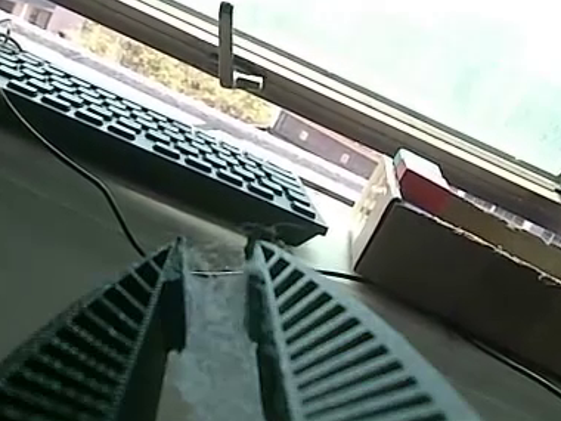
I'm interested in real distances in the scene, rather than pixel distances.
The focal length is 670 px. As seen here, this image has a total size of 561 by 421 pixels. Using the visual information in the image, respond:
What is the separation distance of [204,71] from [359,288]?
43.0 cm

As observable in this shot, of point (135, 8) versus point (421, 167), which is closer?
point (421, 167)

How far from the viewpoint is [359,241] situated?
1.353 ft

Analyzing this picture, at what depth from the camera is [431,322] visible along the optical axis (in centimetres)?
39.7

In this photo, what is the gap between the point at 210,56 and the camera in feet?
2.421

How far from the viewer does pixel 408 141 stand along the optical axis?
772mm

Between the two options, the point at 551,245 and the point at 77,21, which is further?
the point at 77,21

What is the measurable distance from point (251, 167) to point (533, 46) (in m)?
0.427

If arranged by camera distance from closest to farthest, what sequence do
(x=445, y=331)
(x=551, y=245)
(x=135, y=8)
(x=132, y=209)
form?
(x=132, y=209), (x=445, y=331), (x=551, y=245), (x=135, y=8)

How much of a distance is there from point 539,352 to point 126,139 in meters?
0.261

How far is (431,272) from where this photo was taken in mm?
389

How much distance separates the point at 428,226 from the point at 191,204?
0.437 ft

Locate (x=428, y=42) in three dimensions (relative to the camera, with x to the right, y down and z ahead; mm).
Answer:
(161, -183, 730)

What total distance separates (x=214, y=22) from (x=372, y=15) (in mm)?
178

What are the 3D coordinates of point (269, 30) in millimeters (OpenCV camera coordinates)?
(-12, -205, 749)

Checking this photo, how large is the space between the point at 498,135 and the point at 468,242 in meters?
0.452

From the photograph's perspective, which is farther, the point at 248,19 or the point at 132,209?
the point at 248,19

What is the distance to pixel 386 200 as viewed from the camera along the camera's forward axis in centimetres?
39.1

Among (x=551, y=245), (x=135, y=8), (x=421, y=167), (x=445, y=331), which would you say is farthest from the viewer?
(x=135, y=8)

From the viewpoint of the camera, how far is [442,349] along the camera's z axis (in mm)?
391

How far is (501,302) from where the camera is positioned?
1.280ft

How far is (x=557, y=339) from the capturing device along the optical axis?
394mm

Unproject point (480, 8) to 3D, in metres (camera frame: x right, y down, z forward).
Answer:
(0.206, -0.209, 0.697)
